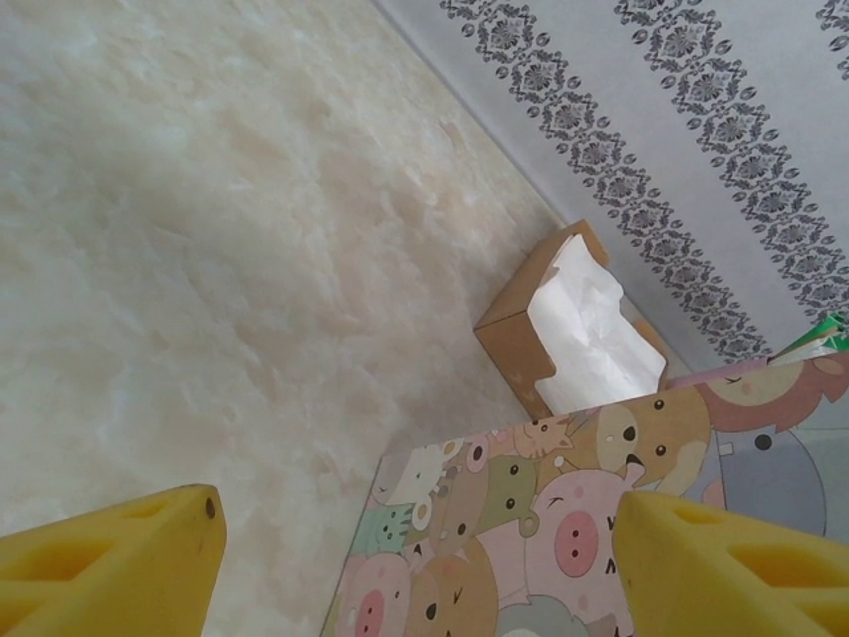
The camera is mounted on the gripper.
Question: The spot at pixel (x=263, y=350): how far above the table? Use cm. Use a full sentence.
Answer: Relative to the table, the height of the spot at pixel (x=263, y=350) is 0.0 centimeters.

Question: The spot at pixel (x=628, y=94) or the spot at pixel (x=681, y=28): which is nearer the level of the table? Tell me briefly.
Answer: The one that's lower is the spot at pixel (x=628, y=94).

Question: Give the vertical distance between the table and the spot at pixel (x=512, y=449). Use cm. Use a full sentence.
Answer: Relative to the table, the height of the spot at pixel (x=512, y=449) is 11.6 centimeters.

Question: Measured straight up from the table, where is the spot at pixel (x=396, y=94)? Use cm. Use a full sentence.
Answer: Relative to the table, the height of the spot at pixel (x=396, y=94) is 0.0 centimeters.

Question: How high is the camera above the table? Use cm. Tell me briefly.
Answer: The lens's height over the table is 28.6 centimeters.

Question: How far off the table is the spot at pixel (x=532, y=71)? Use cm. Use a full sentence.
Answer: Relative to the table, the height of the spot at pixel (x=532, y=71) is 6.9 centimeters.

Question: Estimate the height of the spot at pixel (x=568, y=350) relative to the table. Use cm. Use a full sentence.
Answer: Measured up from the table, the spot at pixel (x=568, y=350) is at 4.1 centimeters.

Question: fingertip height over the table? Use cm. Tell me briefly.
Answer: The tool tip's height over the table is 21.3 centimeters.

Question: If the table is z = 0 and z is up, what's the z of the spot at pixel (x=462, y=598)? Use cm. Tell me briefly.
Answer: The spot at pixel (x=462, y=598) is 10.2 centimeters above the table.

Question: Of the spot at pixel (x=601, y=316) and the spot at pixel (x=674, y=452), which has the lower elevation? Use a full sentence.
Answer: Of the spot at pixel (x=601, y=316) and the spot at pixel (x=674, y=452), the spot at pixel (x=601, y=316) is lower.

